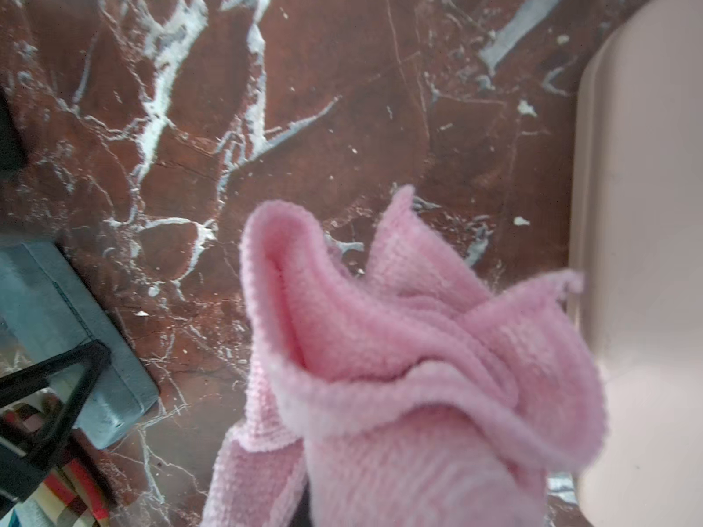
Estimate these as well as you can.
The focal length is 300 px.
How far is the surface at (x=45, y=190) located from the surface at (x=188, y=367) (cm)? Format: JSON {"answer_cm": 18}
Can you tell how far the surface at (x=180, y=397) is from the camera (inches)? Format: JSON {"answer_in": 10}
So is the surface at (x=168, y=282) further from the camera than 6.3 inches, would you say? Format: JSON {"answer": true}
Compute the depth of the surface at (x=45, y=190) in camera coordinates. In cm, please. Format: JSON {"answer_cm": 25}
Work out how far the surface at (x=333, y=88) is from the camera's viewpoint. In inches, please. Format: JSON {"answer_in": 5}
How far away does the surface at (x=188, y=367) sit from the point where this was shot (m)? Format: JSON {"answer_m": 0.23}
